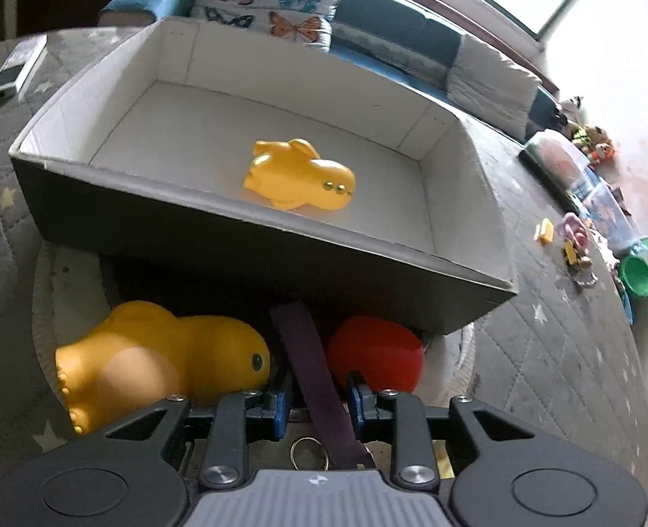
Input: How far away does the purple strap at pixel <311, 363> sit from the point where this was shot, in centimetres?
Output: 17.0 centimetres
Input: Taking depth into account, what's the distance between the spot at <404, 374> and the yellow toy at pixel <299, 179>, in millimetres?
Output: 128 millimetres
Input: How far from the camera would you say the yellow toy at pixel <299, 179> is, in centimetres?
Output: 19.8 centimetres
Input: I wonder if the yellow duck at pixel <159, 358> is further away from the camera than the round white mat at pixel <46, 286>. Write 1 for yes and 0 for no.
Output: 0
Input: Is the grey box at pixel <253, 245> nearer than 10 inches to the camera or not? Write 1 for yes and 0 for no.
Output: 1
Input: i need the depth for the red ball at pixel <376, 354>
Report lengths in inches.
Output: 6.8 inches
